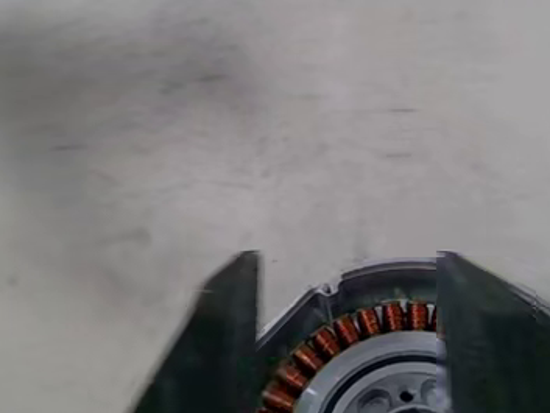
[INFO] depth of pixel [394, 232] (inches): 7.4
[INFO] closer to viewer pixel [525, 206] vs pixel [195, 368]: pixel [195, 368]
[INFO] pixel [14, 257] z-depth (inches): 8.1
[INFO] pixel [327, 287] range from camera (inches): 6.1
